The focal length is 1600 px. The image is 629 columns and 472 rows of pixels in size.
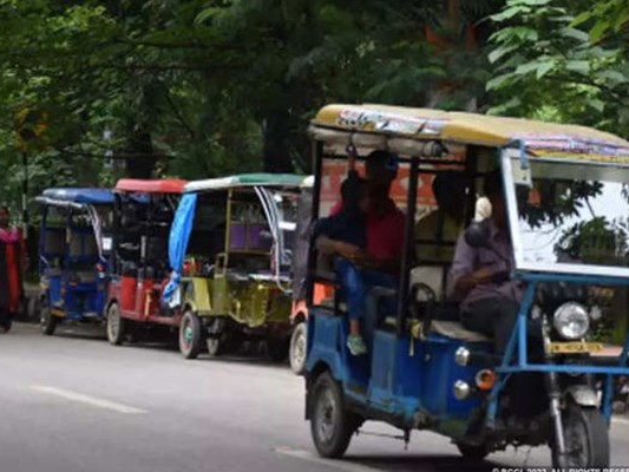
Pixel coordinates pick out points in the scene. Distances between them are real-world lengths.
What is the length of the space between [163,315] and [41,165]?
13.3m

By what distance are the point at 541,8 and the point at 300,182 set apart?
12.7 ft

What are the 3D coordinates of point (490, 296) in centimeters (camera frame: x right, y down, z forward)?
(101, 35, 925)

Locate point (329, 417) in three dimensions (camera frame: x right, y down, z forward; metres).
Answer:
(0.10, 1.23, 10.87)

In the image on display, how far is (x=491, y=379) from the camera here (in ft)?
29.8

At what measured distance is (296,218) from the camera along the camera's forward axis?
19.3 m

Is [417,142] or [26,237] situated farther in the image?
[26,237]

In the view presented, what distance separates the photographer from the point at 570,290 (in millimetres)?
9165

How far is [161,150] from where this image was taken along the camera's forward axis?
3081 centimetres

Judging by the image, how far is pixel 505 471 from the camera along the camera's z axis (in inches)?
397

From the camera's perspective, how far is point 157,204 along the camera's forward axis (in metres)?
22.7

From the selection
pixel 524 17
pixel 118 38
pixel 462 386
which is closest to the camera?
pixel 462 386

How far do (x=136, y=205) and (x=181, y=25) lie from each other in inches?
134

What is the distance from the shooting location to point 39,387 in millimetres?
15427

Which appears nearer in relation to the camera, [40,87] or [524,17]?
[524,17]

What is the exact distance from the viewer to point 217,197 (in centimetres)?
2085

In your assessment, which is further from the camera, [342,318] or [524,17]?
[524,17]

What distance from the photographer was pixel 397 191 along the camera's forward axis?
36.0 feet

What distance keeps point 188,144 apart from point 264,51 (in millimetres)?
5106

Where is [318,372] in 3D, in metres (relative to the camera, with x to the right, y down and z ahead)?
(0.02, 0.95, 11.15)

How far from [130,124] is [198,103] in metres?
1.86

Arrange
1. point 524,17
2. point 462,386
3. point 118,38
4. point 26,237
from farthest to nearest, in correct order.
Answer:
point 26,237 → point 118,38 → point 524,17 → point 462,386

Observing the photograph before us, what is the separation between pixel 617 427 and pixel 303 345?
5.01 m
